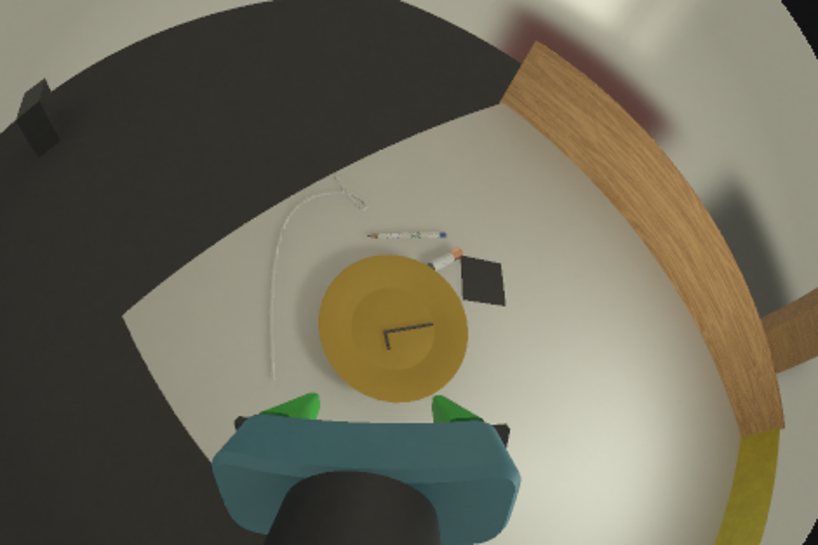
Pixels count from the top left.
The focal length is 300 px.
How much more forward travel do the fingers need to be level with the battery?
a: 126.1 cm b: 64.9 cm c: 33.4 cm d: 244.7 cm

c

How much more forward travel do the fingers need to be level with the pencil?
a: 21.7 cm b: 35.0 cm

b

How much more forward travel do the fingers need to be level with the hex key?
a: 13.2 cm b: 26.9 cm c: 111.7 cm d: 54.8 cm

b

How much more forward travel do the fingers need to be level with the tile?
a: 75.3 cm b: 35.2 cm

b

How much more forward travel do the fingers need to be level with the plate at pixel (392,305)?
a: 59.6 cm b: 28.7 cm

b

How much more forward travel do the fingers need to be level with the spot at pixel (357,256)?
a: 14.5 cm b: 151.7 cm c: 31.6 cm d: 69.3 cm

c

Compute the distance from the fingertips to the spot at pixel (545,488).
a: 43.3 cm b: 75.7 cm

a

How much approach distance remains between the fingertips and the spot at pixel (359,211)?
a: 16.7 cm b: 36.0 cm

b

